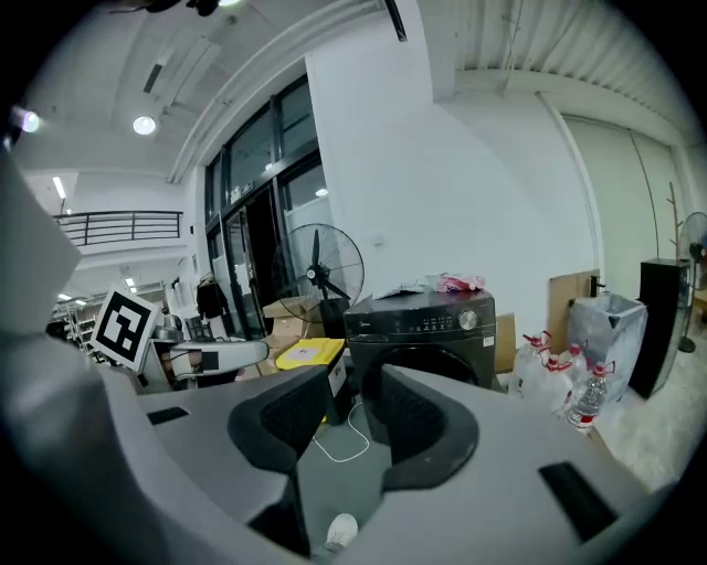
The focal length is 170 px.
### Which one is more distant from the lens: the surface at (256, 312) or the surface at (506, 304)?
the surface at (256, 312)

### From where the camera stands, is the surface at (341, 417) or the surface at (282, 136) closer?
the surface at (341, 417)

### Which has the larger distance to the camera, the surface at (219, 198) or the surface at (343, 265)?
the surface at (219, 198)

